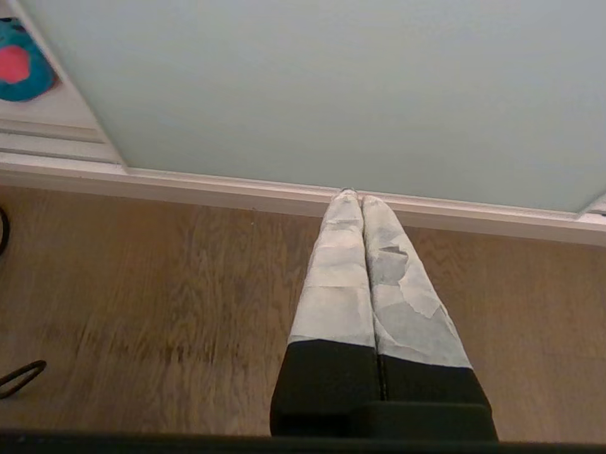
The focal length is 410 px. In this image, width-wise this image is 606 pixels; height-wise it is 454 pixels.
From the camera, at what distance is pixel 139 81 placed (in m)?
0.55

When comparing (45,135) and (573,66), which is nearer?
(573,66)

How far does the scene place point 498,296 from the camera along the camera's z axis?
0.75m

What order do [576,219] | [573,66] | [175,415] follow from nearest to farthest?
[573,66] → [175,415] → [576,219]

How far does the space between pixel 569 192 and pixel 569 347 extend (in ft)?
0.94

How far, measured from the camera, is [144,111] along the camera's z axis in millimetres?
605

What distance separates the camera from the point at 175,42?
1.595ft

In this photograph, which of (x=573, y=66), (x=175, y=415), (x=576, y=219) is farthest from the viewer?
(x=576, y=219)

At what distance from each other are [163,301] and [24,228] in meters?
0.31

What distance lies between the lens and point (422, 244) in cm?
78.6

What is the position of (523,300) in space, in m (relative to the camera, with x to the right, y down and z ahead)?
(0.422, 0.141, 0.750)

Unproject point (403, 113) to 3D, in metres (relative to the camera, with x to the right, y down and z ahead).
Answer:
(0.140, -0.159, 0.558)

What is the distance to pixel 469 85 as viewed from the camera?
0.51 metres

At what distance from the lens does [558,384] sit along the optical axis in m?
0.69

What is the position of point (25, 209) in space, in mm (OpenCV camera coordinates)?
(-531, -34, 789)

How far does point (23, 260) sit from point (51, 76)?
1.147 ft

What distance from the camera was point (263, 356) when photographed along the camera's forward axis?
688mm

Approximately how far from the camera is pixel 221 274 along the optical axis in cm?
74.7

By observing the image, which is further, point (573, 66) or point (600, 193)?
point (600, 193)

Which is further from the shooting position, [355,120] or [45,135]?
[45,135]

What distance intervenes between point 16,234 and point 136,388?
1.235ft

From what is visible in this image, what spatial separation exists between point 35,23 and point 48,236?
16.37 inches

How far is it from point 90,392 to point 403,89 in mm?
664
